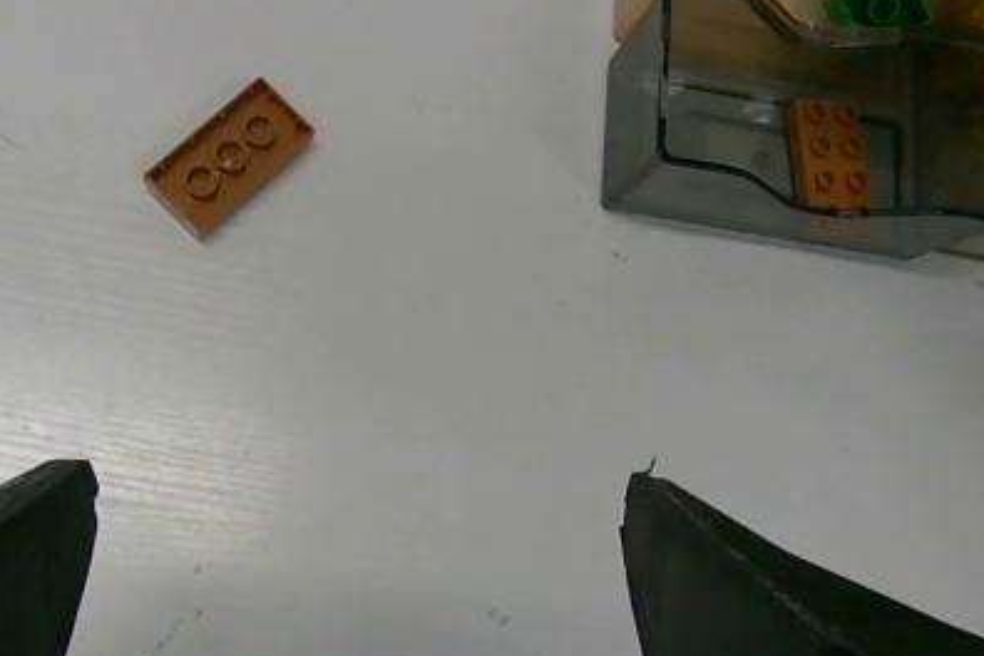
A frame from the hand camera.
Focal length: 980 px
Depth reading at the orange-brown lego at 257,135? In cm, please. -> That's 39.1 cm.
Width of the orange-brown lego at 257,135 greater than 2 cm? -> Yes
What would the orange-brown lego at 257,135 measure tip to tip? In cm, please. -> Somewhere around 6.4 cm.
